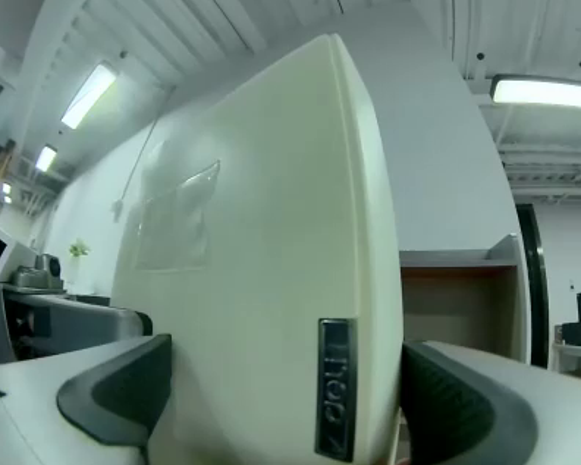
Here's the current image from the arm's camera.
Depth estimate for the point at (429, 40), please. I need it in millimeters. 708mm.
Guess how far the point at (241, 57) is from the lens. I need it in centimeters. 128.8cm.
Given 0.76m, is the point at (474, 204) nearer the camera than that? Yes.
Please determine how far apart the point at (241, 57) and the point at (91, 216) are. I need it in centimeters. 176.5cm.
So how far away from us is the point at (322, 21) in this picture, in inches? 43.1in.
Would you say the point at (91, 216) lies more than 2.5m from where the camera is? No.
